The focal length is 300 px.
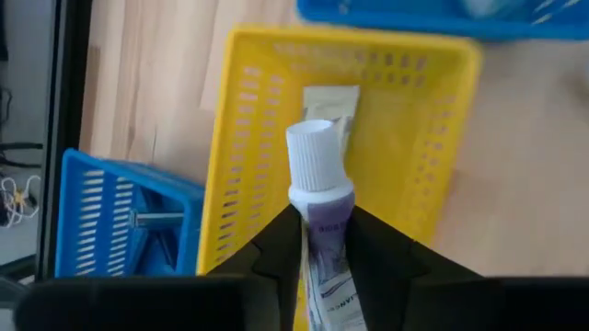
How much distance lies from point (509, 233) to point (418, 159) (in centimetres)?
6.2

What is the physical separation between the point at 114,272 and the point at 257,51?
9.14 inches

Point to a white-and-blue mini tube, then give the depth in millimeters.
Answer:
(319, 184), 88 millimeters

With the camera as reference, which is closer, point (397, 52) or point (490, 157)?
point (397, 52)

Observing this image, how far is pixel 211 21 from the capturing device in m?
0.211

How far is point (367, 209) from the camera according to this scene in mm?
183

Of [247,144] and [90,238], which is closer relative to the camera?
[247,144]

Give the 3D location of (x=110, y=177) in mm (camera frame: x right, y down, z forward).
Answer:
(-145, 8, 231)

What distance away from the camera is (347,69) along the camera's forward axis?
0.156 metres

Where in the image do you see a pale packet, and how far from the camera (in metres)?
(329,99), 0.179 metres

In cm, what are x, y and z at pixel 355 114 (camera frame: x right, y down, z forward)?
(3.5, -3.2, 17.6)

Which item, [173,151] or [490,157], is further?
[173,151]

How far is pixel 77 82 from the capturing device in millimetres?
265

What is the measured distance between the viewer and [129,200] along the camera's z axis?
249 mm

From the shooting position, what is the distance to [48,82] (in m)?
0.260

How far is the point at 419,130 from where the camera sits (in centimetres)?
16.6

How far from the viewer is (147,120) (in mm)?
244

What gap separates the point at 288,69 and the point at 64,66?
0.705 feet

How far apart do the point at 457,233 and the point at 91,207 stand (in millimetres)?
257
